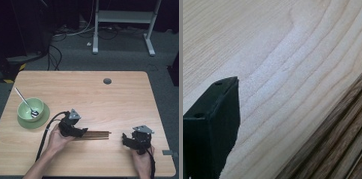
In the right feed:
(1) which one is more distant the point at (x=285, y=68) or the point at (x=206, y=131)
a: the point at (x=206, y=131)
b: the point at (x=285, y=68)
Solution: b: the point at (x=285, y=68)
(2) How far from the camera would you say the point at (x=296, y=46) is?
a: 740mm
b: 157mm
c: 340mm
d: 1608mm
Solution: b: 157mm
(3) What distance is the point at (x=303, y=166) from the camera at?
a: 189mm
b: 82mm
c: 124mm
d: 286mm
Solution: c: 124mm
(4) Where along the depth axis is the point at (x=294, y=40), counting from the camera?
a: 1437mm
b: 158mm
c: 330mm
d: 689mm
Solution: b: 158mm
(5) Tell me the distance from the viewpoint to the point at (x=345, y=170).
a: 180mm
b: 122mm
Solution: b: 122mm
